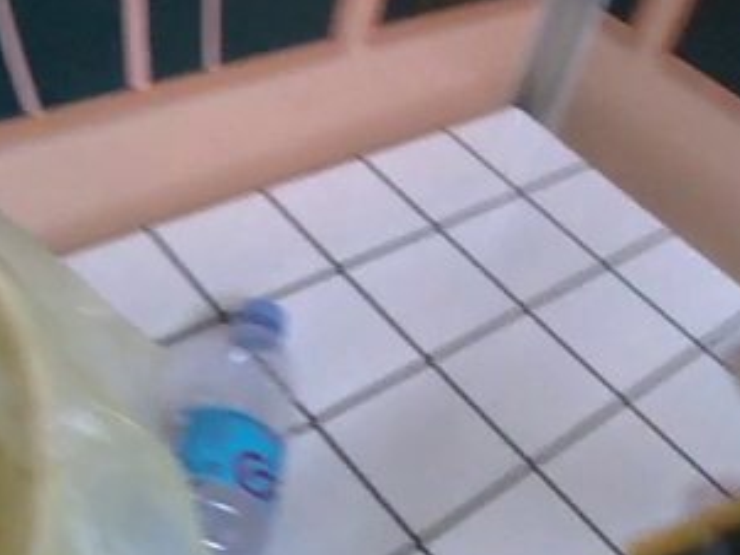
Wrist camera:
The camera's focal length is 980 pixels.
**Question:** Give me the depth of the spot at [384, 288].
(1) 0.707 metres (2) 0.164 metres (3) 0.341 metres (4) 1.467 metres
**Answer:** (1) 0.707 metres

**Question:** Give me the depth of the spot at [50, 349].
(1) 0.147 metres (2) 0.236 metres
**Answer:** (2) 0.236 metres

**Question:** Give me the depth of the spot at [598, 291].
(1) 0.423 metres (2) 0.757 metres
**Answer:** (2) 0.757 metres

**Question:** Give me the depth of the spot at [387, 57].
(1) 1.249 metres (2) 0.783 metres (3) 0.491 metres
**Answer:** (2) 0.783 metres

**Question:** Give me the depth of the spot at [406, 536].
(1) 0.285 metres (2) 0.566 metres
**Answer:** (2) 0.566 metres

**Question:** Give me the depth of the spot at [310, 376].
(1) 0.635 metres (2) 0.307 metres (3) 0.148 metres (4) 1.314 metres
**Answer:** (1) 0.635 metres

